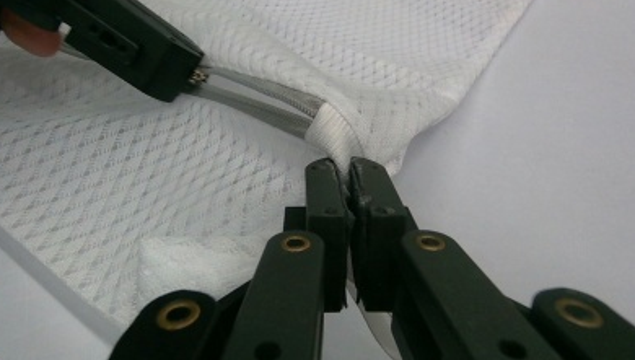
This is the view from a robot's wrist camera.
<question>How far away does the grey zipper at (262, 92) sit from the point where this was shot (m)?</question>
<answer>0.138 meters, roughly.</answer>
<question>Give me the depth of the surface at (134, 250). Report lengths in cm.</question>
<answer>Roughly 12.8 centimeters.</answer>
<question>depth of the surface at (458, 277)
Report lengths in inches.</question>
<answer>The depth is 2.4 inches.</answer>
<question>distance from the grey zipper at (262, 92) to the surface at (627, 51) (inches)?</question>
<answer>About 10.3 inches.</answer>
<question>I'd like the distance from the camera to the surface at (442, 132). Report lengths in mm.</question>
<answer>Around 186 millimeters.</answer>
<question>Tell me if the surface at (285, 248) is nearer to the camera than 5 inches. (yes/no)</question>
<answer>Yes.</answer>
